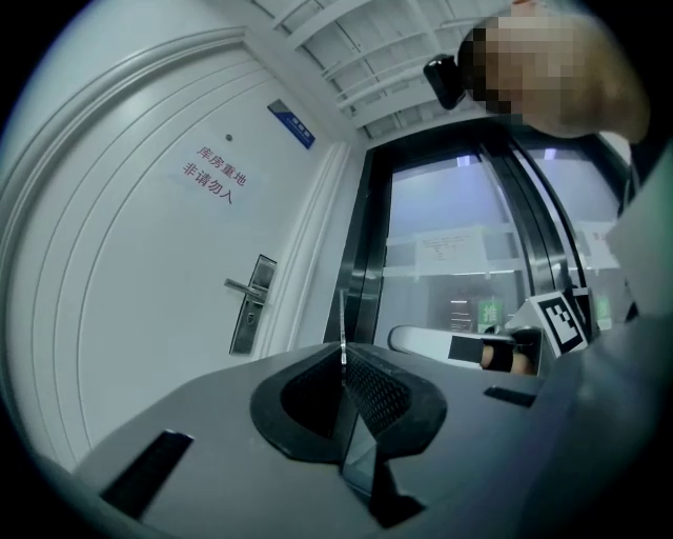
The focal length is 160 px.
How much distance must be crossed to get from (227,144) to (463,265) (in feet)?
3.273

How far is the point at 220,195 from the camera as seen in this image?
0.386 meters

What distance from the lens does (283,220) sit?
0.575 m

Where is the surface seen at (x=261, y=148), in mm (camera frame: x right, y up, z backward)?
(-291, 452, -482)

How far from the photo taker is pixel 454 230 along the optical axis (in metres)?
0.655

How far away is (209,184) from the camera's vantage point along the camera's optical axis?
0.356 m

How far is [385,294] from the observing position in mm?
735

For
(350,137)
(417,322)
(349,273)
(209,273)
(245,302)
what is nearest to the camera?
(209,273)

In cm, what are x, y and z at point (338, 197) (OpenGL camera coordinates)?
(-0.1, 38.5, -81.7)

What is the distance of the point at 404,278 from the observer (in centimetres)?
71.2

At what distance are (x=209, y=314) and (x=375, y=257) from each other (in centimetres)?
76.7

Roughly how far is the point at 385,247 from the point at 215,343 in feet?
2.764

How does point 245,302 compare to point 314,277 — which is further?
point 314,277

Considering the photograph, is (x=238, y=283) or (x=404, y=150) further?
(x=404, y=150)

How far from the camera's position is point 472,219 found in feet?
2.030

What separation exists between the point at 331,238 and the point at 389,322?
475 mm

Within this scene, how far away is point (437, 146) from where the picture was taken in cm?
93.4
